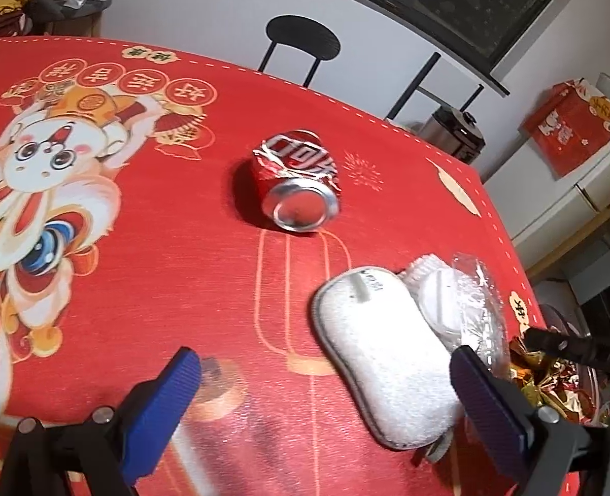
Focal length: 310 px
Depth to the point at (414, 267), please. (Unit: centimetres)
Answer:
27.5 centimetres
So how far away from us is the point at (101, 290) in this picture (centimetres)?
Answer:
18.6 centimetres
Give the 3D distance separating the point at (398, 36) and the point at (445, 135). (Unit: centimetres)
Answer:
48.6 centimetres
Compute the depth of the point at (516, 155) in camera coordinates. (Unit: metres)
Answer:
1.491 metres
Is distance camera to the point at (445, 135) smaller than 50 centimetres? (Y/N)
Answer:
N
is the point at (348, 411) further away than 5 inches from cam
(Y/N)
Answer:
Y
